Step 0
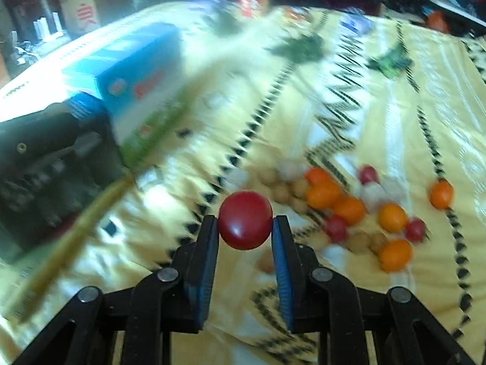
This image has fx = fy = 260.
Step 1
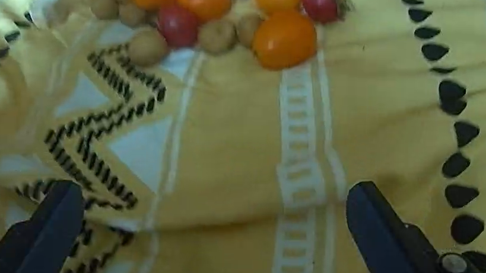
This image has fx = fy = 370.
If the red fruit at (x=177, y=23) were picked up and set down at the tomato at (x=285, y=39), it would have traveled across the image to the right.
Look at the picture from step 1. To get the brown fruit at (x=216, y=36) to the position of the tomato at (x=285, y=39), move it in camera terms 4.0 centimeters to the right, 0.5 centimeters down and 2.8 centimeters back.
